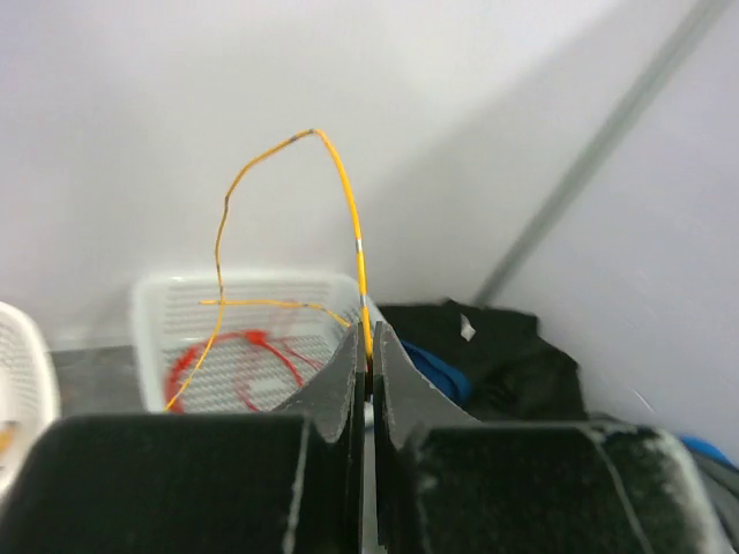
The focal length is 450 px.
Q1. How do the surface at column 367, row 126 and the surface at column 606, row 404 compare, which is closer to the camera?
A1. the surface at column 367, row 126

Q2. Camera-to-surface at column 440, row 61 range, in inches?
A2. approximately 22.5in

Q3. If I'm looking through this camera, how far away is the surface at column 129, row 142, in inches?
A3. approximately 18.3in

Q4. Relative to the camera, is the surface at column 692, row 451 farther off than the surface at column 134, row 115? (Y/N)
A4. Y

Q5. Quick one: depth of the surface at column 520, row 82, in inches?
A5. approximately 25.8in

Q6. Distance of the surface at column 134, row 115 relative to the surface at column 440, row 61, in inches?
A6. approximately 14.3in

